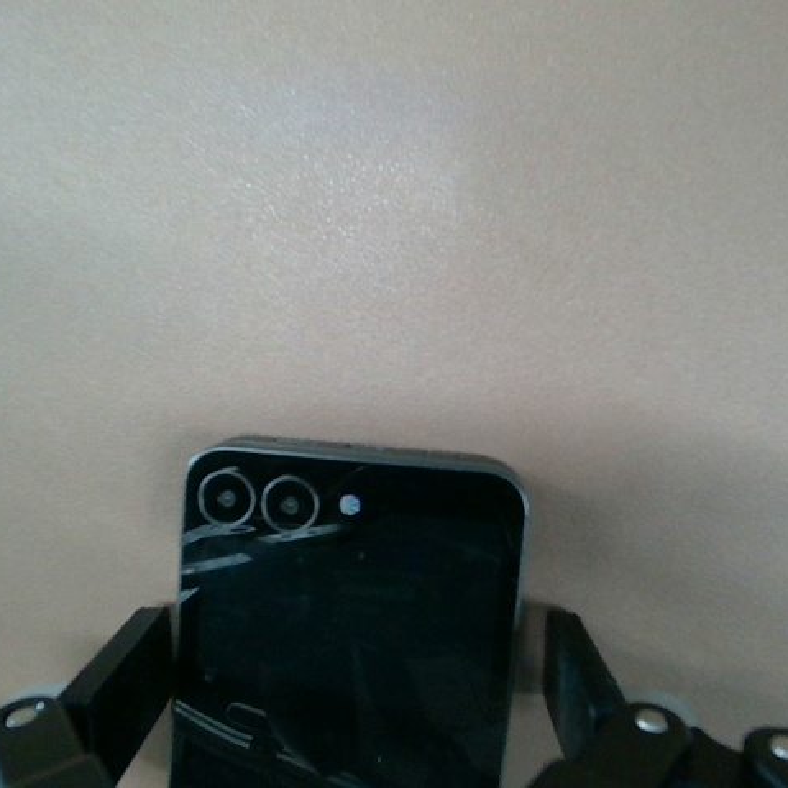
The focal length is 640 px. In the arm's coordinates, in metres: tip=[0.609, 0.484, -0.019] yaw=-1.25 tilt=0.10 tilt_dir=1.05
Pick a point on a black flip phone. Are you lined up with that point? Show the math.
Black flip phone: pixel (350, 624)
Spot straight below the gripper: (364, 627)
Offset right in the image ≈ 0.001 m
Offset up in the image ≈ 0.013 m
Image right, in the arm's axes = (cos(yaw), sin(yaw)) = (cos(-1.25), sin(-1.25)) = (0.315, -0.949)
Image up, in the arm's axes = (-sin(yaw), cos(yaw)) = (0.949, 0.315)
Move = offset right · image right + offset up · image up = 0.001 · (0.315, -0.949) + 0.013 · (0.949, 0.315) = (0.013, 0.003) m
Target = tip + move = (0.609, 0.484) + (0.013, 0.003) = (0.622, 0.487) m
Length of the move = √(0.013² + 0.003²) = 0.013 m
Lined up (within 0.02 m)? 0.013 < 0.02, so yes
